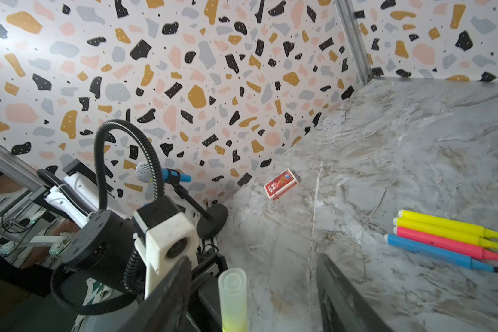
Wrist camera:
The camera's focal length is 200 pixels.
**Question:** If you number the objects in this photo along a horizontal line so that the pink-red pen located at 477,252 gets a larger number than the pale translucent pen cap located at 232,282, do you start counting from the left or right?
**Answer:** Left.

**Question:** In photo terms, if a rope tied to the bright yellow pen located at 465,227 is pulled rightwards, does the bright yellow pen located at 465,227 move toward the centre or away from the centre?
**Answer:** Away from the centre.

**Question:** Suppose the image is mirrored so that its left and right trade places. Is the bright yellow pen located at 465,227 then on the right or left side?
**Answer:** Left.

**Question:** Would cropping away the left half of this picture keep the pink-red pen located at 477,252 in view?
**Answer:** Yes.

